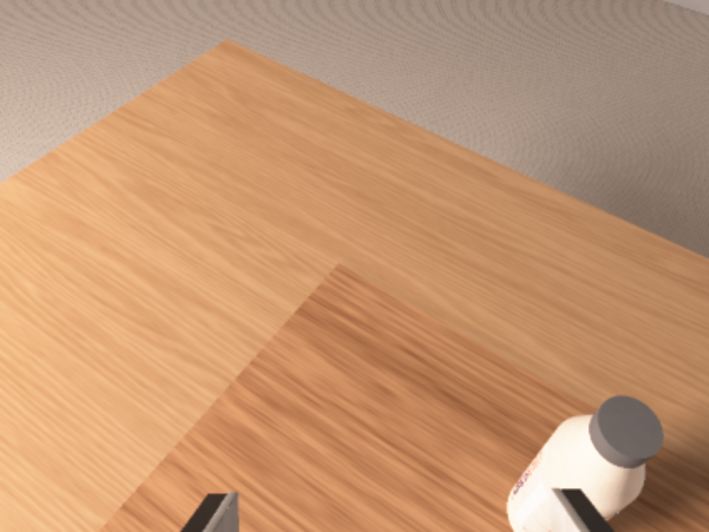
[request] distance left right from fingers to the bottle at <587, 464>?
[reply] right: 9.5 cm
[request] Check: the point at <159, 367> lies to the left of the end effector?
[reply] yes
[request] Am I, at my fingertips, closer than 30 cm to the point at <465, 219>?
[reply] no
[request] how far ahead along the gripper direction is the bottle at <587, 464>
[reply] 17.2 cm
[request] Where does the point at <301, 420> sit, left or right, with respect to the gripper?
[reply] left
[request] Would a 60 cm advance of the TCP along its approach vector fall short of the point at <159, 367>?
[reply] no
[request] How far to go forward till I'm level with the point at <301, 420>?
[reply] 30.0 cm
